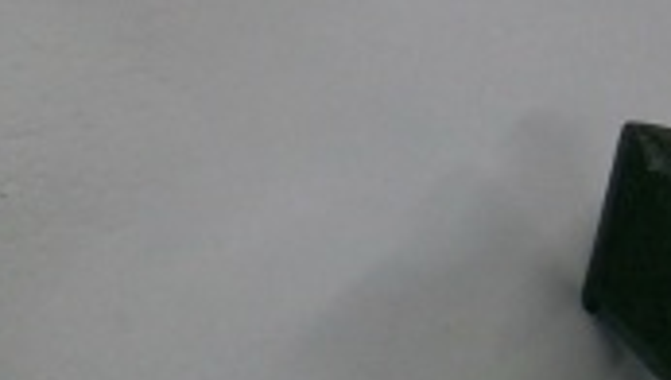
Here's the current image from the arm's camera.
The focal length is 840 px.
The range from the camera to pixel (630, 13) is thirteen centimetres.
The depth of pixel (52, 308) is nine centimetres.
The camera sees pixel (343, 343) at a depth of ten centimetres.
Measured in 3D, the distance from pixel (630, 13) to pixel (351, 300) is six centimetres.
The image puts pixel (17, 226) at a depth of ten centimetres.
